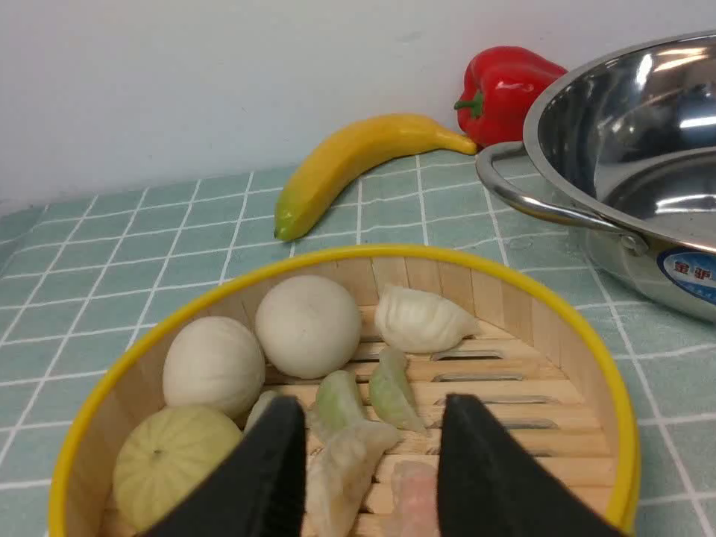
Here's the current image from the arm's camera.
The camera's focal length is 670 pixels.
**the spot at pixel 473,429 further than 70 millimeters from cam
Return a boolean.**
True

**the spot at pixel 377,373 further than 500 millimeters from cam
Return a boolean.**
False

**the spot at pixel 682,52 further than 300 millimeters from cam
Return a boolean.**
True

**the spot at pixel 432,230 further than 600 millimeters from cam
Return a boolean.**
False

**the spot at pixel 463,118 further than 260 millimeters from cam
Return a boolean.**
True

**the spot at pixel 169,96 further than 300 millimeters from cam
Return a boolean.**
True

